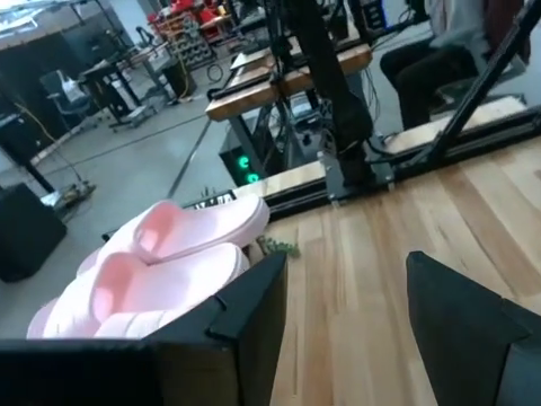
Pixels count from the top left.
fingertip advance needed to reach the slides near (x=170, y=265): 0.246 metres
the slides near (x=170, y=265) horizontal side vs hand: left
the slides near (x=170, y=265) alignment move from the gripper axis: left by 0.169 metres, then down by 0.136 metres
